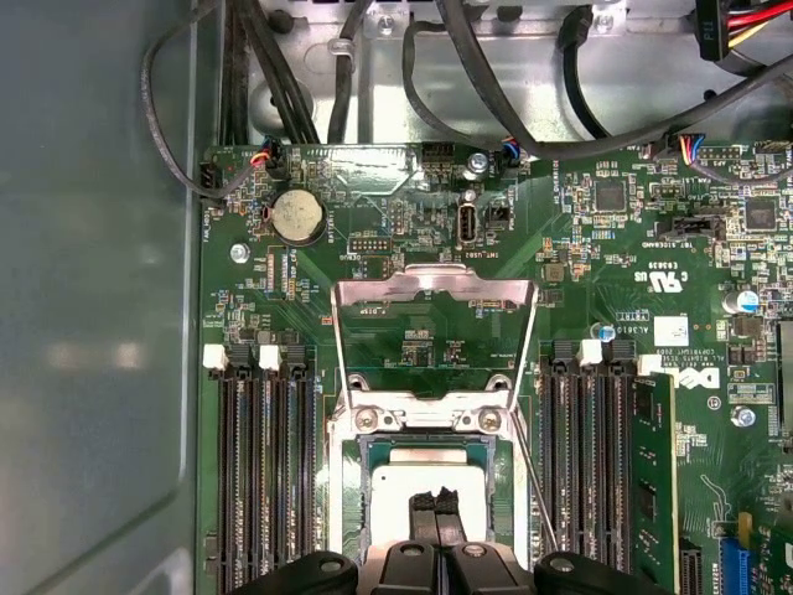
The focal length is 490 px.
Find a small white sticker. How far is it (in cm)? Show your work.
Location: (669, 329)
Edge pixels: (653, 331), (688, 330)
Size in pixels = sqrt((688 - 653)**2 + (331 - 330)**2) = 35 px
Actual size ~ 1.3 cm
Distance = focal length * actual size / size in pixels = 490 * 1.3 / 35 = 18.2 cm
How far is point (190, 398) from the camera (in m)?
0.188
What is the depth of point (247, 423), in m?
0.188
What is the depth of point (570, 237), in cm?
19.2
